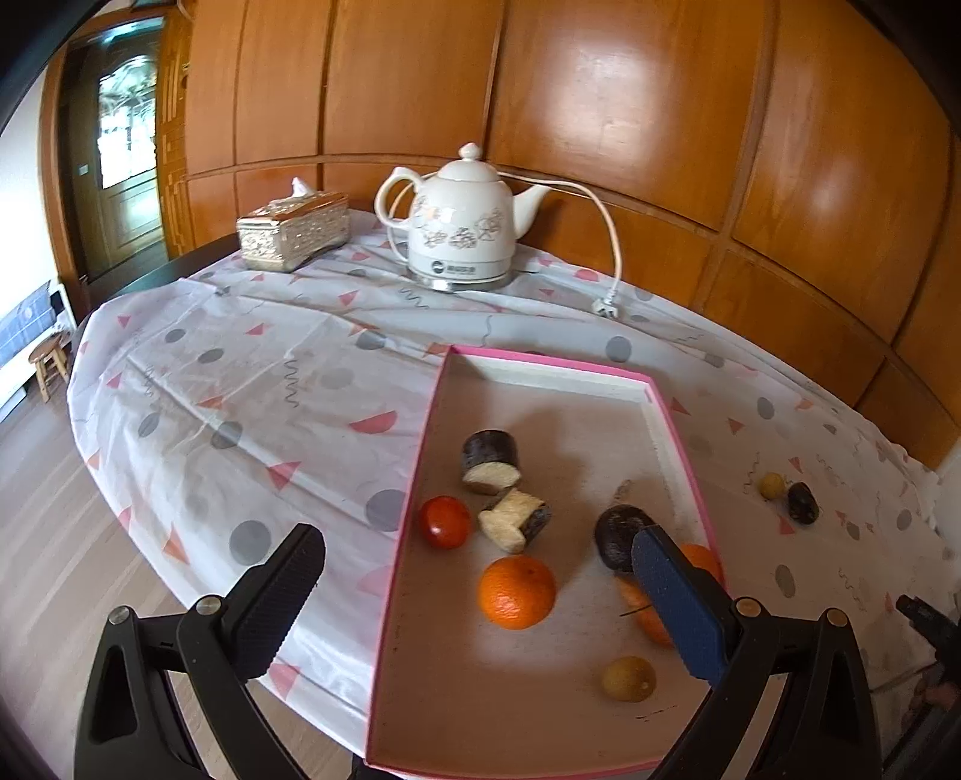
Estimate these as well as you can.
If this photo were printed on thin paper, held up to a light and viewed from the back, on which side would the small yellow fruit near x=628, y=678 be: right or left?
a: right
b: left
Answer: b: left
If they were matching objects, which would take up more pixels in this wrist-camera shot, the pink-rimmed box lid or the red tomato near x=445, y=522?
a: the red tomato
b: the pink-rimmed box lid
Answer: a: the red tomato
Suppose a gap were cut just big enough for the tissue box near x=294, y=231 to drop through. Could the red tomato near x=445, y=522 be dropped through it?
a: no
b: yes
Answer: b: yes
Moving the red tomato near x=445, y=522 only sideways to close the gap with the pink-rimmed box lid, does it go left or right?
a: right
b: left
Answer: a: right
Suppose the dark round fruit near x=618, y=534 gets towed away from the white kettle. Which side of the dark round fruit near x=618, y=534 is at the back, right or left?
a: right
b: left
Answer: b: left
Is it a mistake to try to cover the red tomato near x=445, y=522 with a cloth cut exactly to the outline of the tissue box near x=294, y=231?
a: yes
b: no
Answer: b: no
